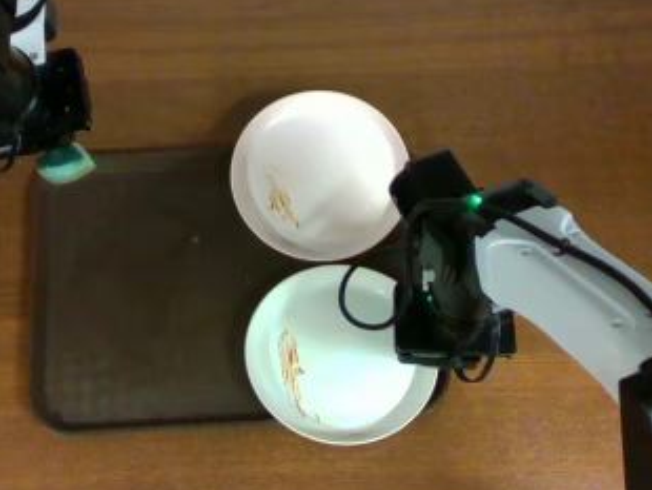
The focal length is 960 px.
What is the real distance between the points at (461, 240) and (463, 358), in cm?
19.8
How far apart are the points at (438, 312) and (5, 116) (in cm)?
36.7
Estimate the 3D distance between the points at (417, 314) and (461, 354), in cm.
5.0
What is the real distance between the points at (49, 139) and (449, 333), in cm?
35.5
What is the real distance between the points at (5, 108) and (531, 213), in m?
0.371
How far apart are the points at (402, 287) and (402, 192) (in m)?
0.101
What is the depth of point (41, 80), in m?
0.714
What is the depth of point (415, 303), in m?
0.825
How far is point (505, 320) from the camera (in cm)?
81.9
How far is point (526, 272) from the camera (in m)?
0.595
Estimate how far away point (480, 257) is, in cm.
64.0
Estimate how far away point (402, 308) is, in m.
0.822
